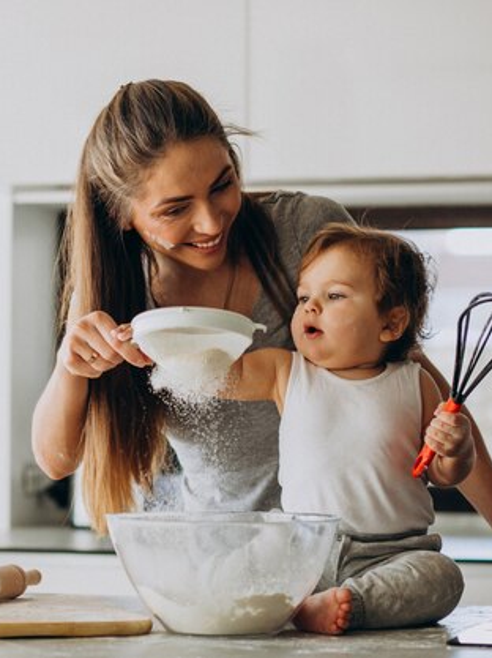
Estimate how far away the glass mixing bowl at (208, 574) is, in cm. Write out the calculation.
Edges: (109, 539), (337, 536)
Real span ≈ 20.6 cm
Span in pixels = √((337 − 109)² + (539 − 536)²) = 228 px
Focal length ≈ 1350 px
Depth = focal length × real span ÷ span in pixels = 1350 × 20.6 ÷ 228 = 122.0 cm
